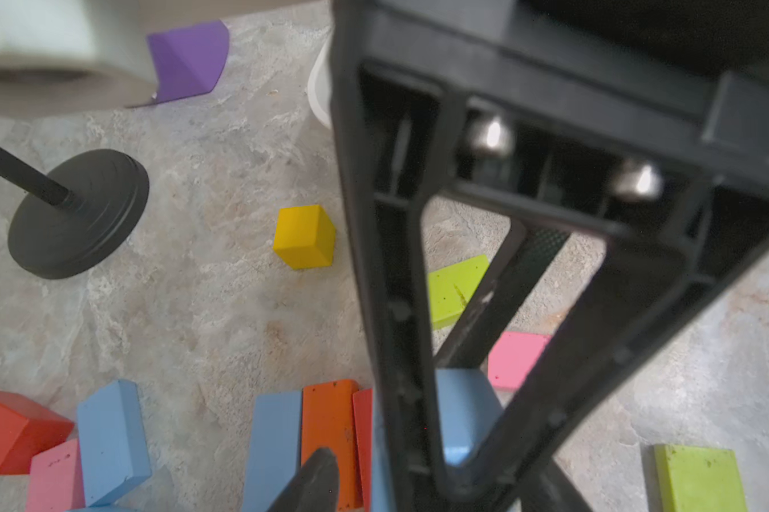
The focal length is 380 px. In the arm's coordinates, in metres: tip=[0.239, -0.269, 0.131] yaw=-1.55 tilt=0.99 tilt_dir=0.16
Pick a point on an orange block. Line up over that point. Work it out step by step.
Orange block: pixel (327, 398)
Where the gripper would land: (478, 463)
Gap right in the picture: about -0.079 m
Gap up in the picture: about 0.030 m
Picture right, in the arm's axes = (cos(yaw), sin(yaw)) = (cos(-1.55), sin(-1.55)) = (0.021, -1.000)
Picture up, in the arm's axes = (-sin(yaw), cos(yaw)) = (1.000, 0.021)
Move = gap right * picture right + gap up * picture up = -0.079 * (0.021, -1.000) + 0.030 * (1.000, 0.021) = (0.028, 0.080) m
Target = tip + move = (0.239, -0.269) + (0.028, 0.080) = (0.267, -0.189) m
Length of the move = sqrt(0.028^2 + 0.080^2) = 0.085 m
Already lined up (within 0.02 m)? 0.085 >= 0.02, so no
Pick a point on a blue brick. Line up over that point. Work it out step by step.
Blue brick: pixel (110, 417)
Where the gripper would land: (478, 463)
Gap right in the picture: about -0.216 m
Gap up in the picture: about 0.023 m
Picture right, in the arm's axes = (cos(yaw), sin(yaw)) = (cos(-1.55), sin(-1.55)) = (0.021, -1.000)
Picture up, in the arm's axes = (-sin(yaw), cos(yaw)) = (1.000, 0.021)
Move = gap right * picture right + gap up * picture up = -0.216 * (0.021, -1.000) + 0.023 * (1.000, 0.021) = (0.018, 0.216) m
Target = tip + move = (0.239, -0.269) + (0.018, 0.216) = (0.257, -0.053) m
Length of the move = sqrt(0.018^2 + 0.216^2) = 0.217 m
Already lined up (within 0.02 m)? 0.217 >= 0.02, so no
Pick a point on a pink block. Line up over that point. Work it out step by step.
Pink block: pixel (57, 496)
Where the gripper would land: (478, 463)
Gap right in the picture: about -0.234 m
Gap up in the picture: about -0.014 m
Picture right, in the arm's axes = (cos(yaw), sin(yaw)) = (cos(-1.55), sin(-1.55)) = (0.021, -1.000)
Picture up, in the arm's axes = (-sin(yaw), cos(yaw)) = (1.000, 0.021)
Move = gap right * picture right + gap up * picture up = -0.234 * (0.021, -1.000) + (-0.014) * (1.000, 0.021) = (-0.019, 0.234) m
Target = tip + move = (0.239, -0.269) + (-0.019, 0.234) = (0.220, -0.035) m
Length of the move = sqrt((-0.019)^2 + 0.234^2) = 0.235 m
Already lined up (within 0.02 m)? 0.235 >= 0.02, so no
